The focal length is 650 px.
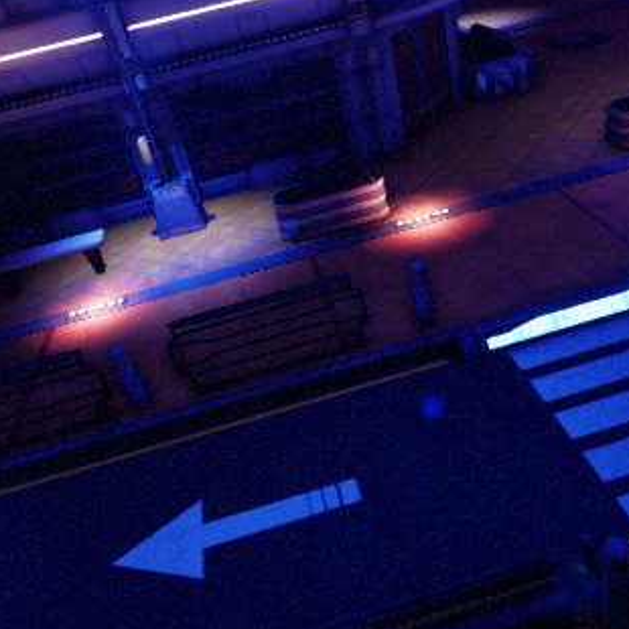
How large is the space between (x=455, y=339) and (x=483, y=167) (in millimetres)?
6267

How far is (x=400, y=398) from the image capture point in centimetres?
882

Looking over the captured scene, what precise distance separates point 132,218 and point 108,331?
199 inches

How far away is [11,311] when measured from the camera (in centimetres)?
1332

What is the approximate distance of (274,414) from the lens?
30.0ft

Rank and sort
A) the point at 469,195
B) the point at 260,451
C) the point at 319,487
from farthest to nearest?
1. the point at 469,195
2. the point at 260,451
3. the point at 319,487

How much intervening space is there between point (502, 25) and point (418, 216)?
1640 cm

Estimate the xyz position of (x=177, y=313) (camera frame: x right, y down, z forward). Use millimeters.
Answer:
(-2407, -27, 11758)

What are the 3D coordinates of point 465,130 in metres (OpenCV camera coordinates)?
(3.88, -4.68, 16.22)

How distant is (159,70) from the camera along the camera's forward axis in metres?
13.8

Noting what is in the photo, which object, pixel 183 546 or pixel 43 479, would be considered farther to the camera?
pixel 43 479

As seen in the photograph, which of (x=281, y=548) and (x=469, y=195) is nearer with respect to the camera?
(x=281, y=548)

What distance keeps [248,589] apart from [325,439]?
2193 mm

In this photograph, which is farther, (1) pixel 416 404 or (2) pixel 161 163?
(2) pixel 161 163

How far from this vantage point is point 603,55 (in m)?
19.0

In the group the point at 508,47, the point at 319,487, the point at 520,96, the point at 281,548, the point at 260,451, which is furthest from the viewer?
the point at 508,47

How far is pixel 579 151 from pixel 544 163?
0.88 metres

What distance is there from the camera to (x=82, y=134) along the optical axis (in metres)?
15.1

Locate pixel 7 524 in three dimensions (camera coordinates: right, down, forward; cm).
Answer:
(-390, 268, 860)

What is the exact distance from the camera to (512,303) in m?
9.71

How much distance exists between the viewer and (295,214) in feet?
41.5

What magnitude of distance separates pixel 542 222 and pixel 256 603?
817 centimetres

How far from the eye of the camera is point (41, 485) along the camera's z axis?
9068 mm
